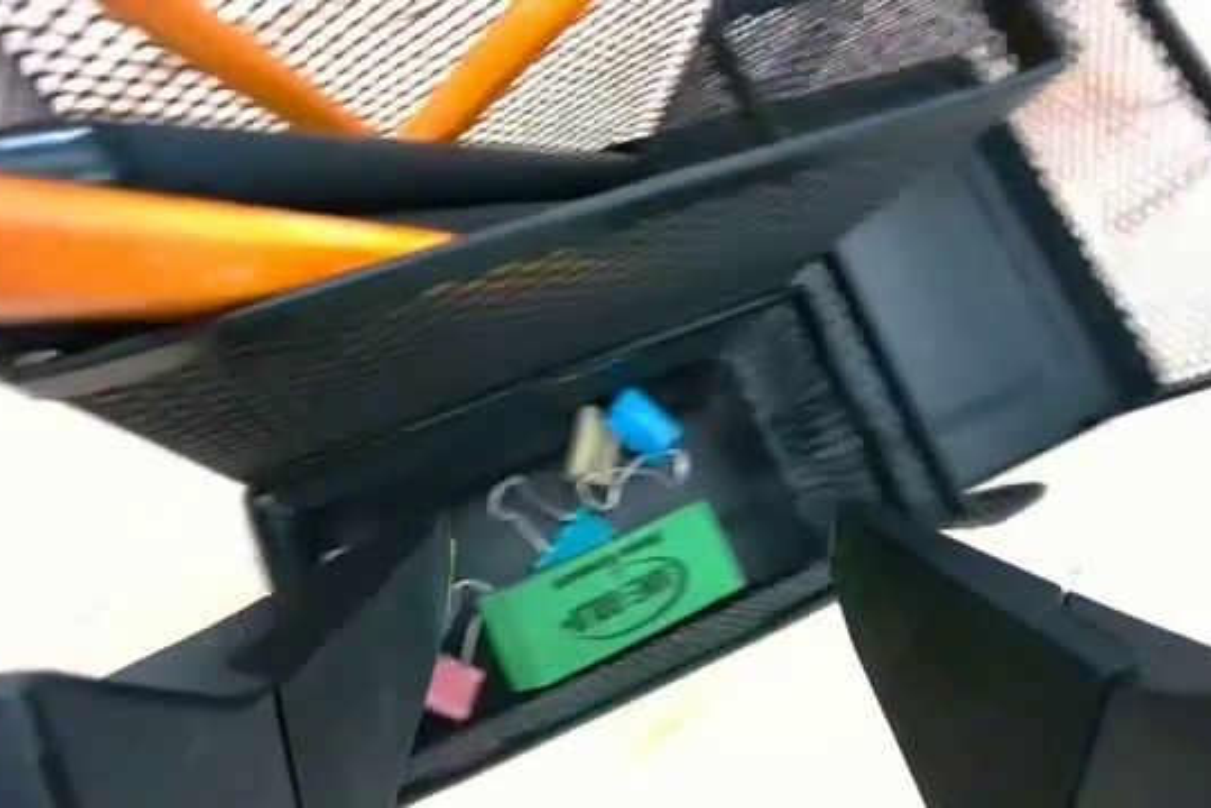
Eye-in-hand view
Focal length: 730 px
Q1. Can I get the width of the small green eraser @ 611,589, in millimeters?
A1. 19 millimeters

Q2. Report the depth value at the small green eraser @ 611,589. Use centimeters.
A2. 14.1 centimeters

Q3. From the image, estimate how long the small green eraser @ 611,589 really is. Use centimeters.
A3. 5.1 centimeters

